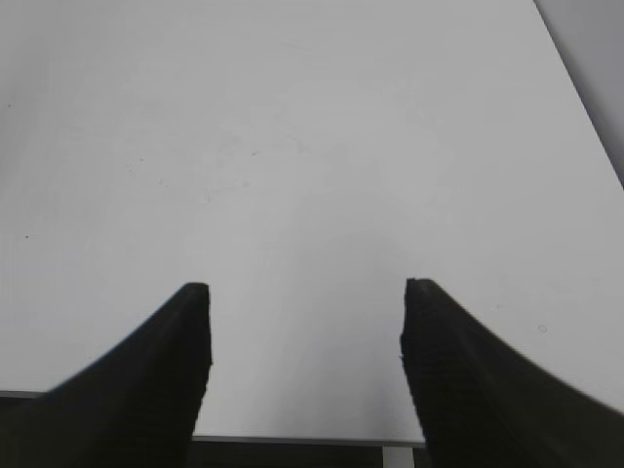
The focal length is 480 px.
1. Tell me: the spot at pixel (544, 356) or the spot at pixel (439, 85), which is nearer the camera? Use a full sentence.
Measured from the camera, the closer of the spot at pixel (544, 356) and the spot at pixel (439, 85) is the spot at pixel (544, 356).
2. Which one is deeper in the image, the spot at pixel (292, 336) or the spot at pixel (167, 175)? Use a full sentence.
Of the spot at pixel (167, 175) and the spot at pixel (292, 336), the one sitting further away is the spot at pixel (167, 175).
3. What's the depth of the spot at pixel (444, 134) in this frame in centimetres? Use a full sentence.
The estimated depth of the spot at pixel (444, 134) from the camera is 46.9 centimetres.
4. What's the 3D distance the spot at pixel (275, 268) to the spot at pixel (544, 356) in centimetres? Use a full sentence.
The real-world distance between the spot at pixel (275, 268) and the spot at pixel (544, 356) is approximately 20.4 centimetres.
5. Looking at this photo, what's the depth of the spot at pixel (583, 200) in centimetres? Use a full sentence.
The depth at the spot at pixel (583, 200) is 42.6 centimetres.
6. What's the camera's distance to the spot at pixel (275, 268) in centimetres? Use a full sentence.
The distance from the camera to the spot at pixel (275, 268) is 37.6 centimetres.
